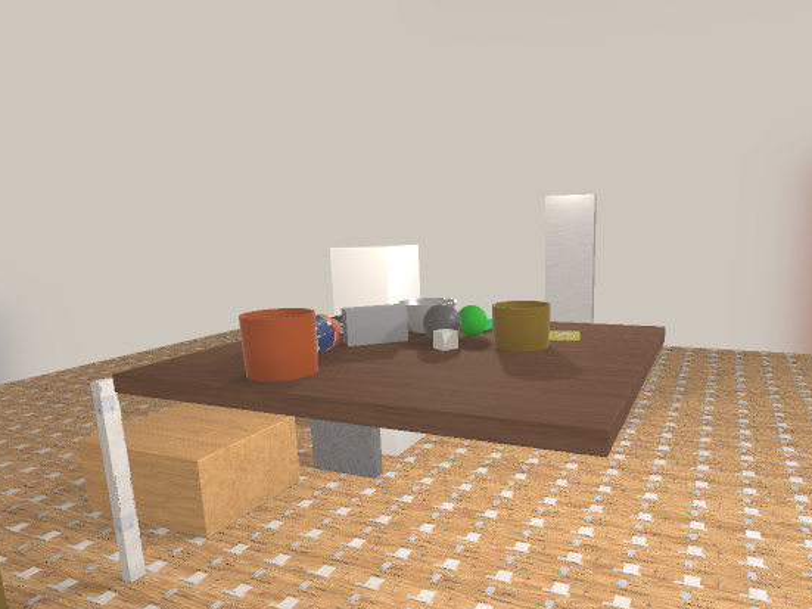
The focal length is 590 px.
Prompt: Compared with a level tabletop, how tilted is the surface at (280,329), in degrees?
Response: 90

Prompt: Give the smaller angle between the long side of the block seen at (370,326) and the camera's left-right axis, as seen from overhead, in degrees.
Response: 16

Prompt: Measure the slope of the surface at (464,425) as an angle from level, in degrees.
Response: 90

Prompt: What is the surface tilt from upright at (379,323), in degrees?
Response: 0

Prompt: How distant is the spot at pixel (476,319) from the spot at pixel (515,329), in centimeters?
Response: 13

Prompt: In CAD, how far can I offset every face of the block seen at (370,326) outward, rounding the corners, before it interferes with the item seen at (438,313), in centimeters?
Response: 3

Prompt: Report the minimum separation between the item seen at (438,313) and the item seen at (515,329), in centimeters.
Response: 6

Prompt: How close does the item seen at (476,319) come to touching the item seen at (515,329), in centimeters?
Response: 5

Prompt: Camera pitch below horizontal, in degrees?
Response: 8

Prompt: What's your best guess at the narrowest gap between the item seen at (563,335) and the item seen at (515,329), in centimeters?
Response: 2

